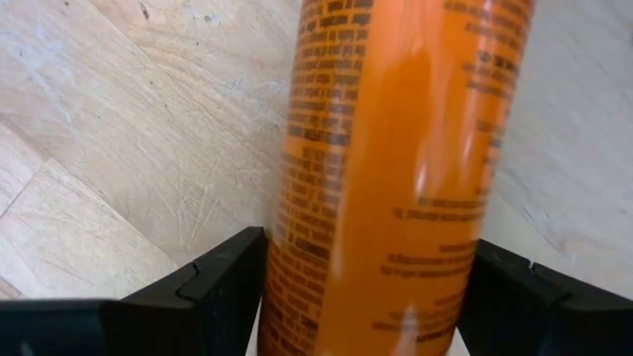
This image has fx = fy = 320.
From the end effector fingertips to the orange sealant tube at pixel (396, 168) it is 5.2 centimeters.
